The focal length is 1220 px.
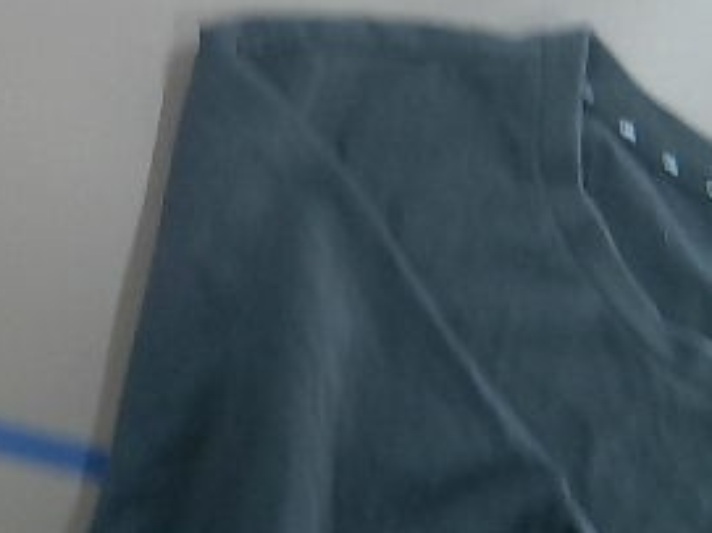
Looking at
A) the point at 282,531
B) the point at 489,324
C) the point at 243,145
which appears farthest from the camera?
the point at 489,324

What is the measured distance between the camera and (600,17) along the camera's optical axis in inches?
18.82

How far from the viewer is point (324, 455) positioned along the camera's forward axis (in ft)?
1.277

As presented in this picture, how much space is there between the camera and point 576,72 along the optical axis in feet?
1.525

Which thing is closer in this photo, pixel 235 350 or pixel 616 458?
pixel 235 350

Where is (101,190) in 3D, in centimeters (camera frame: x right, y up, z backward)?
(-8.1, 2.4, -38.4)

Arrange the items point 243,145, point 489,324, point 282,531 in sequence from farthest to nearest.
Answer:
point 489,324, point 243,145, point 282,531

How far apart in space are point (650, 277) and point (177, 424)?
18.7 cm

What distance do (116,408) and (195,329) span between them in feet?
0.115

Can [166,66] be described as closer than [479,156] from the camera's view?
Yes

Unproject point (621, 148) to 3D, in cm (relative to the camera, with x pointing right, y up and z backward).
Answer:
(9.7, 4.4, -46.6)

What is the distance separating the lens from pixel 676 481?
1.456 ft

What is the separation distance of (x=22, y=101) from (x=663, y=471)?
0.253m

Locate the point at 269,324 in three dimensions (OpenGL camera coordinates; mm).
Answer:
(-28, -19, -392)

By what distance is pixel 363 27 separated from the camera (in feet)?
1.422

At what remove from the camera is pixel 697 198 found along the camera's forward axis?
47.4 cm

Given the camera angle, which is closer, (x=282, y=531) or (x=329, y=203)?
(x=282, y=531)

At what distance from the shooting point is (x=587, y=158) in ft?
1.505

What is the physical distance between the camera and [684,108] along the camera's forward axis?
48.4 centimetres

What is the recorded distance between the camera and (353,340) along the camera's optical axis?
15.96 inches

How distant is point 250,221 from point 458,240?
3.05 inches

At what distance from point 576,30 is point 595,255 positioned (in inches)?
3.40

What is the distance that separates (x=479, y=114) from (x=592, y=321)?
8.3 cm
